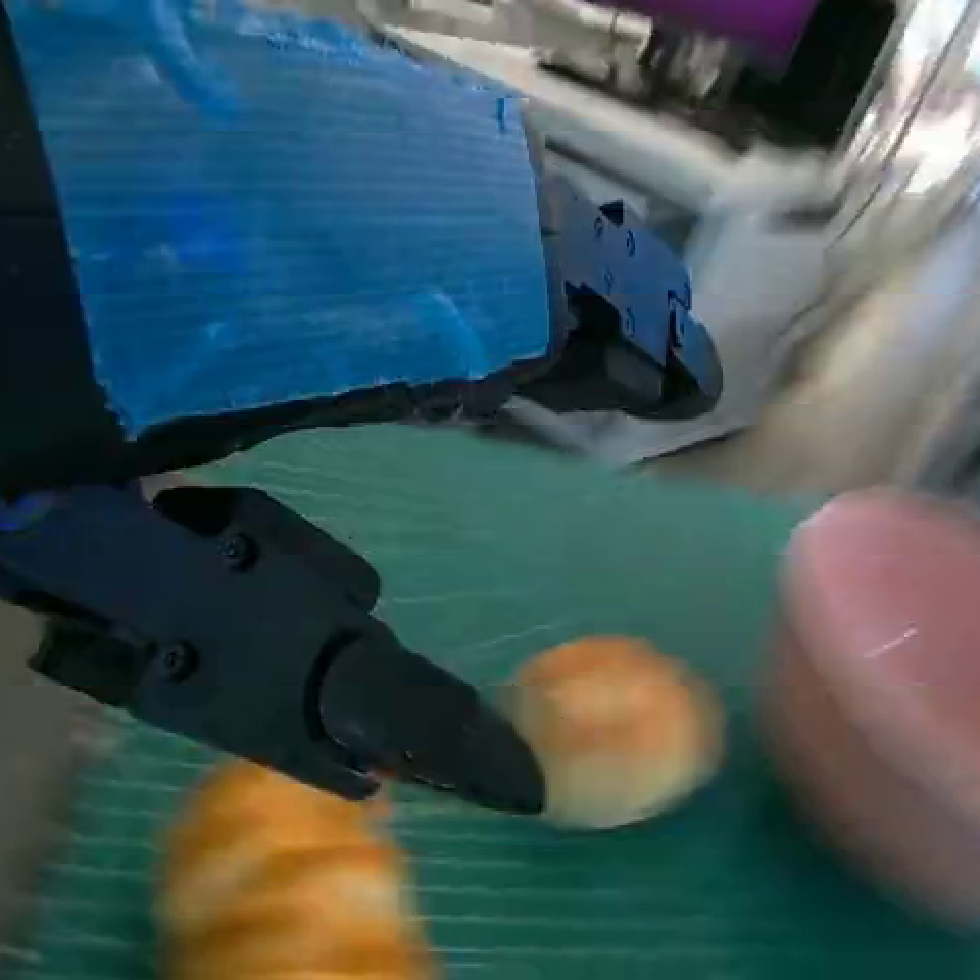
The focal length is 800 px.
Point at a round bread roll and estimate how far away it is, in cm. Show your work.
Pixel: (617, 723)
Opposite edges: (589, 639), (651, 816)
Apparent span = sqrt((651 - 589)^2 + (816 - 639)^2) = 188 px
True span: about 6.9 cm
Depth = focal length * true span / apparent span = 800 * 6.9 / 188 = 29.4 cm
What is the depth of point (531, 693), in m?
0.300
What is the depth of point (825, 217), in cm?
203.8
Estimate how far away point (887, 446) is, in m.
2.719
